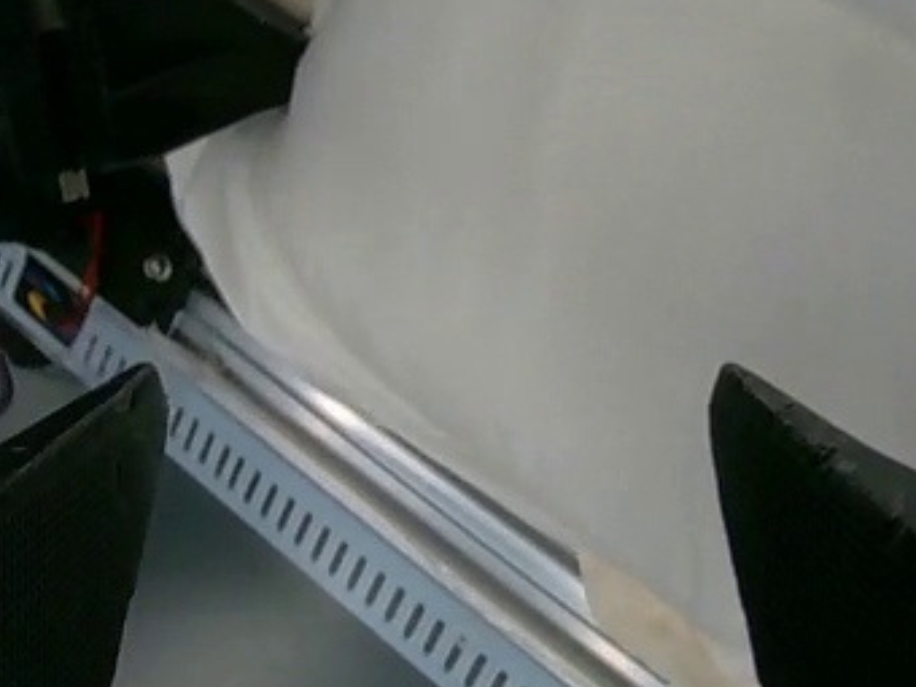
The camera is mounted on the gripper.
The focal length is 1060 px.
Question: Along the tool's pointing axis, how far past the tip is the rail at (410, 572)?
[1] 6.2 centimetres
[2] 3.7 centimetres
[3] 10.2 centimetres
Answer: 3

Question: What's the left-right separation from the fingertips to the rail at (410, 572)?
Answer: 1.7 centimetres left

